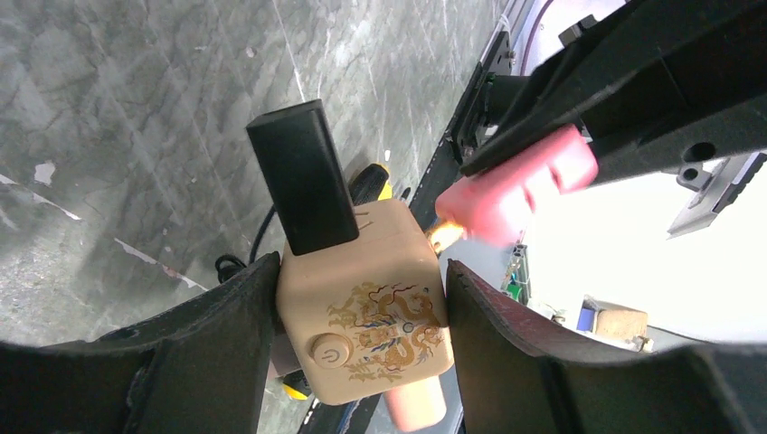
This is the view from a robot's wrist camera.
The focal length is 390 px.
Query: How much is the distance from the beige cube socket at (360,294) to the pink socket block at (491,201) in centimetres?
Result: about 5.6 centimeters
Query: Looking at the picture, what's the actual width of the beige cube socket at (360,294) in centimetres?
Result: about 5.4 centimeters
Query: From the camera, how far is the pink socket block at (491,201) in centimetres?
Result: about 13.7 centimeters
